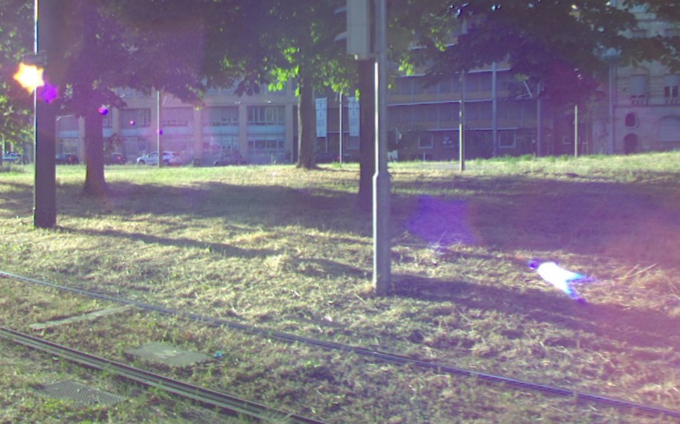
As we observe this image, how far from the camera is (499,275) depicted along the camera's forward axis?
303 inches

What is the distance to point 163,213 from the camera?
44.5ft

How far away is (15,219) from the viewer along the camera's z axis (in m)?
14.3

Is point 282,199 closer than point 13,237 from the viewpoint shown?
No

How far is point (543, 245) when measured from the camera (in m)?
9.16

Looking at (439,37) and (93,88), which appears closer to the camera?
(93,88)

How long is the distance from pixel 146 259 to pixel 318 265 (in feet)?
8.25

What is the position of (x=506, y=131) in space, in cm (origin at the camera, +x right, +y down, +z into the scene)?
(1731, -855, 8319)

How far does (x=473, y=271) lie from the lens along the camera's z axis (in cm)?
800

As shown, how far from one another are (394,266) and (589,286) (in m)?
1.97

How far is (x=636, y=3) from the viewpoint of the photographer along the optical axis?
11.0 metres

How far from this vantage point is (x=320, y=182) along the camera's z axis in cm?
2076

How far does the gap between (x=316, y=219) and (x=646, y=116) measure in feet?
233

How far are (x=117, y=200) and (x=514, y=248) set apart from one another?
11234 millimetres

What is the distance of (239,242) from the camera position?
32.7ft

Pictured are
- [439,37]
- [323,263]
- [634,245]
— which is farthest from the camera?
[439,37]

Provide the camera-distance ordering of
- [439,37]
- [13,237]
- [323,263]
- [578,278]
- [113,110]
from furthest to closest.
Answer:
[439,37] > [113,110] > [13,237] > [323,263] > [578,278]

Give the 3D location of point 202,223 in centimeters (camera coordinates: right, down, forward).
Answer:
(-230, 19, 1234)

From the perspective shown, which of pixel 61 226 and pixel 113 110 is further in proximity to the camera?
pixel 113 110

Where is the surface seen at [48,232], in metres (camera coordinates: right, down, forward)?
(-4.90, 0.36, 12.04)

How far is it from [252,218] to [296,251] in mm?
3496

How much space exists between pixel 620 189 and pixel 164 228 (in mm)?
9037

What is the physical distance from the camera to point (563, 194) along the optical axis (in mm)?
14823
